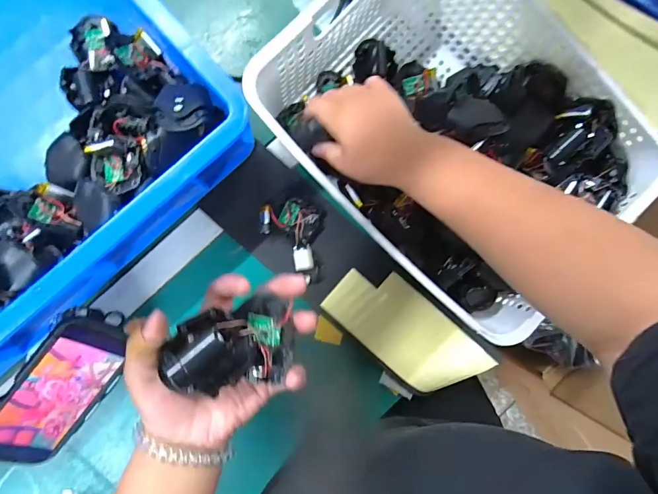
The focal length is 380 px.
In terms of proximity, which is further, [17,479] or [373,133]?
[17,479]

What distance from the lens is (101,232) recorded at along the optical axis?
34.1 cm

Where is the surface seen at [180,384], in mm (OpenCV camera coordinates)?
(-94, 86, 242)

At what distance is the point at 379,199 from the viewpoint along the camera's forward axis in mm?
430

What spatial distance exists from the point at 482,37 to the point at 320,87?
0.620ft

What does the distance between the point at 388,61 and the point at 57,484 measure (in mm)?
628

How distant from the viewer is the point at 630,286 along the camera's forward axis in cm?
22.1

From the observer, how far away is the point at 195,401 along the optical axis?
26.7cm

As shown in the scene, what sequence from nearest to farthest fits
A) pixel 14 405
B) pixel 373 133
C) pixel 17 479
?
pixel 373 133
pixel 14 405
pixel 17 479

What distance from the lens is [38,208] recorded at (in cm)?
37.7

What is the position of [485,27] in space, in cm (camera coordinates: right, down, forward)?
(17.0, -23.9, 41.6)

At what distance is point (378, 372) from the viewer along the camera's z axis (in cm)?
47.7

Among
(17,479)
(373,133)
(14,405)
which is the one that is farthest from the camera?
(17,479)

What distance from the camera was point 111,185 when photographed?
0.371 m

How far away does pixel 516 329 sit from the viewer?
0.352m

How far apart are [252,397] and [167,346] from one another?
0.243 feet

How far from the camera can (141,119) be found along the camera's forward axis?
361 millimetres

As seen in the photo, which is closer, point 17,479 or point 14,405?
point 14,405

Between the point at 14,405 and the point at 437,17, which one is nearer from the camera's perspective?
the point at 14,405

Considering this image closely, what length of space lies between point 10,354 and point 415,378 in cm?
46.7

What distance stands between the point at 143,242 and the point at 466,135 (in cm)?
37.5

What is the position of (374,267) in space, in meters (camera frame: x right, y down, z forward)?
(0.055, 0.025, 0.463)

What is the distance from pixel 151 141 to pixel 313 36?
0.182 meters
